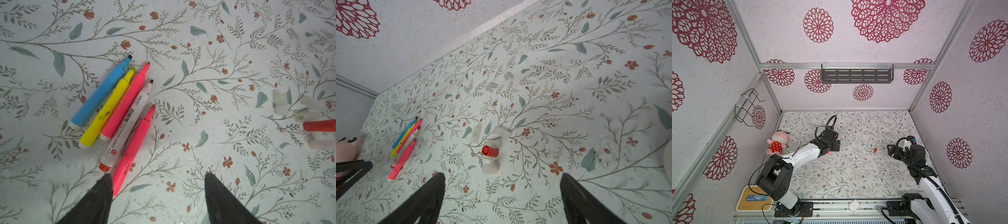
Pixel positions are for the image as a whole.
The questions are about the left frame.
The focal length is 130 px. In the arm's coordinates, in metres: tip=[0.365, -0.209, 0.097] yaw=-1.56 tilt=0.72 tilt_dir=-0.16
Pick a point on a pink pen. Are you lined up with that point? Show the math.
Pink pen: pixel (133, 146)
Where the gripper would land, going straight down: (149, 161)
Gap right in the picture ≈ -0.022 m
Gap up in the picture ≈ 0.019 m
Picture right, in the arm's axes = (cos(yaw), sin(yaw)) = (cos(-1.56), sin(-1.56)) = (0.011, -1.000)
Picture up, in the arm's axes = (-sin(yaw), cos(yaw)) = (1.000, 0.011)
Move = gap right · picture right + gap up · picture up = -0.022 · (0.011, -1.000) + 0.019 · (1.000, 0.011) = (0.019, 0.022) m
Goal = tip + move = (0.365, -0.209) + (0.019, 0.022) = (0.384, -0.187) m
Distance to move = √(0.019² + 0.022²) = 0.029 m
Lined up (within 0.02 m)? 0.029 ≥ 0.02, so no
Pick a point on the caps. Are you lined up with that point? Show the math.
Caps: pixel (280, 102)
Where the gripper would land, going straight down: (149, 161)
Gap right in the picture ≈ 0.225 m
Gap up in the picture ≈ 0.087 m
Picture right, in the arm's axes = (cos(yaw), sin(yaw)) = (cos(-1.56), sin(-1.56)) = (0.011, -1.000)
Picture up, in the arm's axes = (-sin(yaw), cos(yaw)) = (1.000, 0.011)
Move = gap right · picture right + gap up · picture up = 0.225 · (0.011, -1.000) + 0.087 · (1.000, 0.011) = (0.089, -0.224) m
Goal = tip + move = (0.365, -0.209) + (0.089, -0.224) = (0.454, -0.433) m
Distance to move = √(0.089² + (-0.224)²) = 0.241 m
Lined up (within 0.02 m)? 0.241 ≥ 0.02, so no
